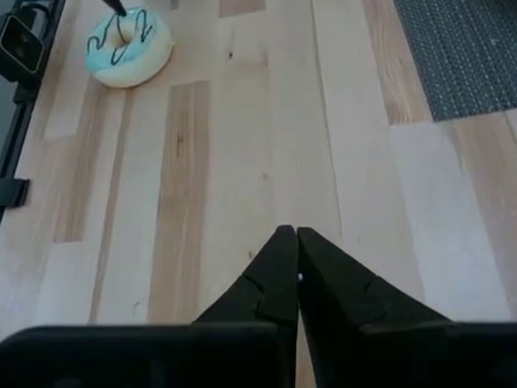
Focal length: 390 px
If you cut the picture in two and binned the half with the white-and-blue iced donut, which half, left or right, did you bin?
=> left
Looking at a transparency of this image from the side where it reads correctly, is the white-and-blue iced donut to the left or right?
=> left
